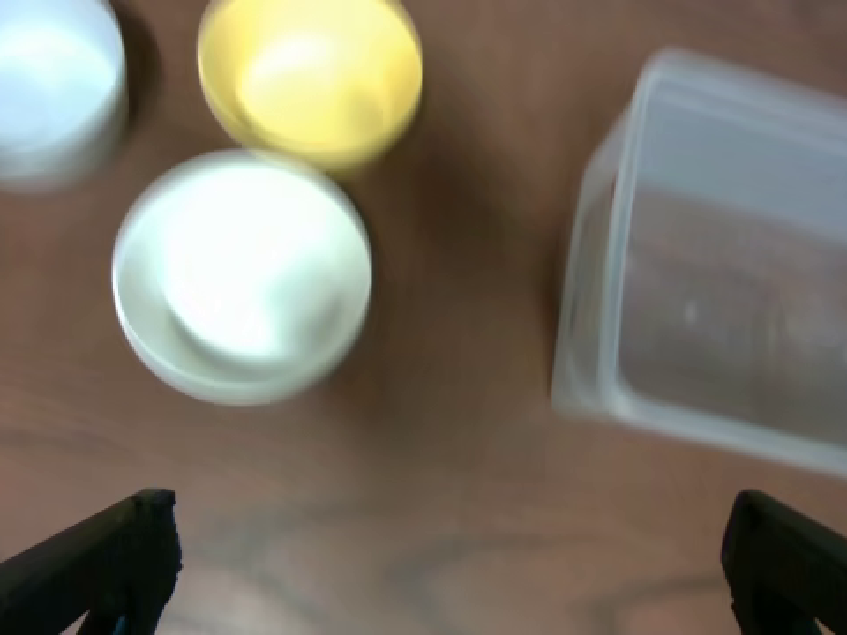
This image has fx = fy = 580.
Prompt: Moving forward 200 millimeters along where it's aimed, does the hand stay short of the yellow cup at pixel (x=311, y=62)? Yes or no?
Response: yes

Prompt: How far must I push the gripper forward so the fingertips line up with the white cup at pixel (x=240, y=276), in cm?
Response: Depth-wise, along the approach, the white cup at pixel (x=240, y=276) lies in front of the fingers by 22.5 centimeters.

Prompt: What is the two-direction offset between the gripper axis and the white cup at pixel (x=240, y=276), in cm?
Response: The alignment correction needed for the white cup at pixel (x=240, y=276) in the gripper frame is 11.2 centimeters to the left and 4.7 centimeters down.

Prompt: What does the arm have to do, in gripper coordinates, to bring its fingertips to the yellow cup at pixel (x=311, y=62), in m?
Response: The hand-frame displacement from the fingertips to the yellow cup at pixel (x=311, y=62) is 0.082 meters to the left, 0.059 meters up and 0.320 meters forward.

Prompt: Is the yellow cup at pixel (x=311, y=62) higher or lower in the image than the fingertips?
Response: In the image, the yellow cup at pixel (x=311, y=62) appears higher than the fingertips.

